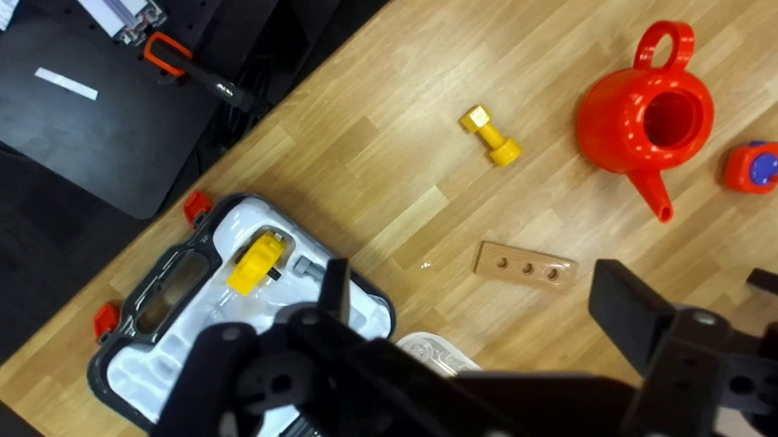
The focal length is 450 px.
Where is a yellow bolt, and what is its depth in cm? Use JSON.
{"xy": [492, 136], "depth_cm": 46.6}
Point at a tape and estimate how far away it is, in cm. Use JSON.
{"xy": [255, 262], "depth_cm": 42.1}
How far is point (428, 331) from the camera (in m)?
0.524
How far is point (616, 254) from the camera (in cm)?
52.3
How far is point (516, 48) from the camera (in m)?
0.468
